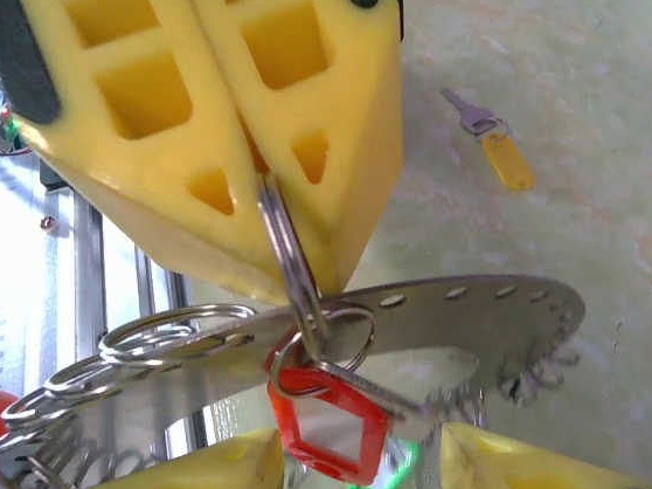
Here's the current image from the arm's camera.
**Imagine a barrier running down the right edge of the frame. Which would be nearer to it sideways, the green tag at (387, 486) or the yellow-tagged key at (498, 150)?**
the yellow-tagged key

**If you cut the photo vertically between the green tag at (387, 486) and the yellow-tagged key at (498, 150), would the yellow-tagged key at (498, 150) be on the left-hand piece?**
no

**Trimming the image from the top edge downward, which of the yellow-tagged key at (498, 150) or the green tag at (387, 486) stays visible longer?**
the green tag

